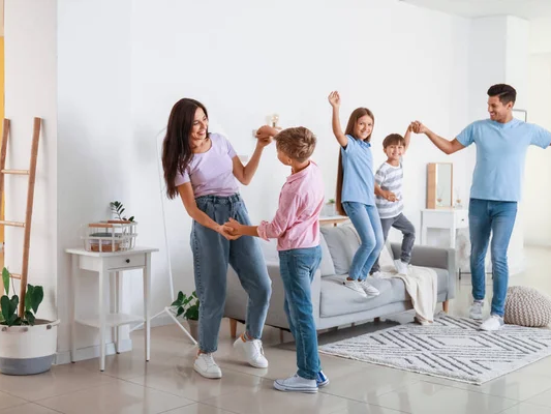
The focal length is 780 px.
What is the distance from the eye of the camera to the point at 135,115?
5.48 metres

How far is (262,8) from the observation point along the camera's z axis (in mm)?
6441

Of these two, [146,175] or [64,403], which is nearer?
[64,403]

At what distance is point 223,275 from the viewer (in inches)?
161

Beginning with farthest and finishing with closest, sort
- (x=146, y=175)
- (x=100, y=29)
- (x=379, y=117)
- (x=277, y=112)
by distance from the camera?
(x=379, y=117) > (x=277, y=112) > (x=146, y=175) > (x=100, y=29)

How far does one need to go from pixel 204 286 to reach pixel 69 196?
100 centimetres

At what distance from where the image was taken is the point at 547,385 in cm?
408

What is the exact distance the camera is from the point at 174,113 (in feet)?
13.0

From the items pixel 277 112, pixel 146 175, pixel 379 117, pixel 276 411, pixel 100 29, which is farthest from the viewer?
pixel 379 117

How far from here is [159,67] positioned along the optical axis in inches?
221

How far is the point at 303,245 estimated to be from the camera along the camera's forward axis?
3745 mm

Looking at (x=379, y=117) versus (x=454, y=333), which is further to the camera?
(x=379, y=117)

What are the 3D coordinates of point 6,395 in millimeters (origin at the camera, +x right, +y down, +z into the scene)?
(-1303, 915, 3754)

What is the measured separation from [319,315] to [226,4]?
265cm

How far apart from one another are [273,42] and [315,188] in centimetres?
310

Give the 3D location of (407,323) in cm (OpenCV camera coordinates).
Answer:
(97, 85, 571)

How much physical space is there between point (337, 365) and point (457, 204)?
16.2 feet

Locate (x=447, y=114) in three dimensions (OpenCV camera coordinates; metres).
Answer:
(1.96, -1.06, 8.89)

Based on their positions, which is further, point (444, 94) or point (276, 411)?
point (444, 94)

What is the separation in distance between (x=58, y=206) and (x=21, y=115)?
2.10 feet

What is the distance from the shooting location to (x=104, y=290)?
4432 millimetres

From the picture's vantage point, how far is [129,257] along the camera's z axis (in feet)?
14.5

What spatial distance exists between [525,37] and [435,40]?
4.07 feet
